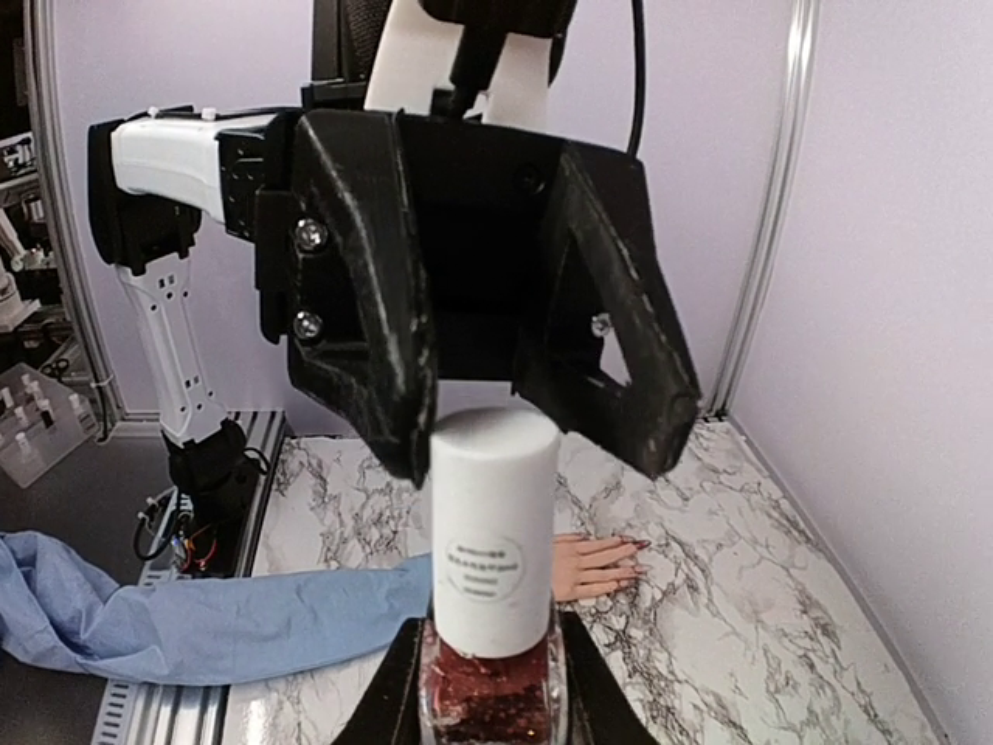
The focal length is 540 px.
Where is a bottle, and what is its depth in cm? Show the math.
Pixel: (491, 651)
Opposite edges: (433, 577), (551, 577)
Span in the image = 551 − 433 = 118 px
Actual span ≈ 1.5 cm
Depth = focal length × actual span / span in the image = 540 × 1.5 / 118 = 6.9 cm
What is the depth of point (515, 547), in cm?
6.0
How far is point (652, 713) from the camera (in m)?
0.410
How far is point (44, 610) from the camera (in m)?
0.370
